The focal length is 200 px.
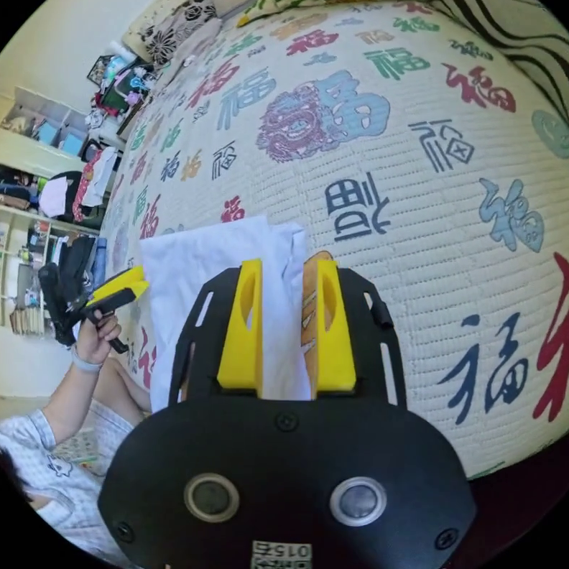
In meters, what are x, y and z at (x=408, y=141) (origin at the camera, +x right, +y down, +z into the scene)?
(0.123, -0.138, 0.144)

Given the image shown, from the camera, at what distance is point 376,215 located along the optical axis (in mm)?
159

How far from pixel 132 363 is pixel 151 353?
15.1 cm

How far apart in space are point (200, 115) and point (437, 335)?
1.814 feet

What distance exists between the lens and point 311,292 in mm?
184

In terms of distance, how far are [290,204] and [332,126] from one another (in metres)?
0.108

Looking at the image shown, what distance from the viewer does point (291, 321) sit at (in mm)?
193

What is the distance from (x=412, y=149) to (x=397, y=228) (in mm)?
86

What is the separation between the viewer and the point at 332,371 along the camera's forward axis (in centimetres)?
6.4

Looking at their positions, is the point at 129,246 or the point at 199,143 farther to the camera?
the point at 129,246

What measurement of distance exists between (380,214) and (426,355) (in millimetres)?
126

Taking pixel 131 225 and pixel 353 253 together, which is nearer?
pixel 353 253

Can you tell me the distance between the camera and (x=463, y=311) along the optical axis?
0.121m

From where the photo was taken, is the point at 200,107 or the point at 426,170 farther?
the point at 200,107

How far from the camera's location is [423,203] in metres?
0.140

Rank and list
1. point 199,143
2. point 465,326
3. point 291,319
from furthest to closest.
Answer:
point 199,143 > point 291,319 > point 465,326

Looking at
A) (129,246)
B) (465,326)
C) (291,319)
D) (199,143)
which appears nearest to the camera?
(465,326)

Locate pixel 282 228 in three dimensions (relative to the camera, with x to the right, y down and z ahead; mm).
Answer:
(-2, -57, 202)

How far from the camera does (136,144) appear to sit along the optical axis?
2.017 ft

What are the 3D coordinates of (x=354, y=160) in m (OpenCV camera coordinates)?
(0.069, -0.122, 0.169)

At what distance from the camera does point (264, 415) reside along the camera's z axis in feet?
0.160

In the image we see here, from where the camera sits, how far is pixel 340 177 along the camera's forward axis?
17.5 centimetres
